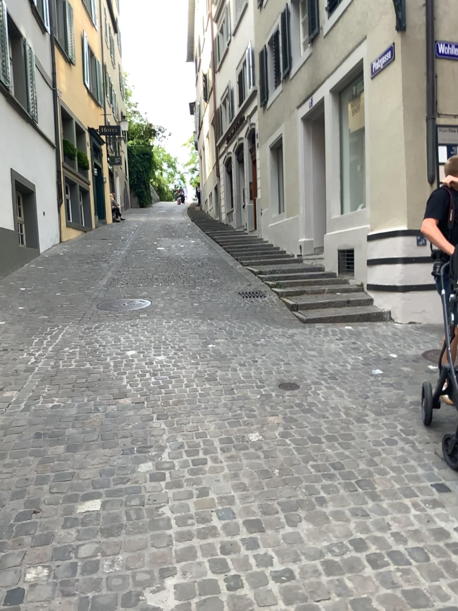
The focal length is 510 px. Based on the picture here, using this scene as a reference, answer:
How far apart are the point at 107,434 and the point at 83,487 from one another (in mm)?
603

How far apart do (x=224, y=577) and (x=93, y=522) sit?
0.71 metres

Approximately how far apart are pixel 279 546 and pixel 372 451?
105 cm

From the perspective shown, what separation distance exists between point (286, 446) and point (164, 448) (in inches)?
29.0

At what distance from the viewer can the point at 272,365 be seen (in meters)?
4.55

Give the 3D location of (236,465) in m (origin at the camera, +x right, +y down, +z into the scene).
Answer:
(0.05, 0.94, 2.86)

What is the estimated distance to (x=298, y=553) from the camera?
2.13m

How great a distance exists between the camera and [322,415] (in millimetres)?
3506

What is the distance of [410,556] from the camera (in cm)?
212

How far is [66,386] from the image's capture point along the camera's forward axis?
4.02 m

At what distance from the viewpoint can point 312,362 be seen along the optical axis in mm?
4609

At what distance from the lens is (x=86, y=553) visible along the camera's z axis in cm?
214

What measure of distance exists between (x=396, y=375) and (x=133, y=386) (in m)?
2.17

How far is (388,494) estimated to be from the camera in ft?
8.45

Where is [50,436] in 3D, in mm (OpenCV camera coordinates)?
(-1124, 871, 3201)

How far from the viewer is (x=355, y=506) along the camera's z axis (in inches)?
97.2

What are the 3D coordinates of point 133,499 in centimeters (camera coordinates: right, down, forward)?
(-47, 100, 253)
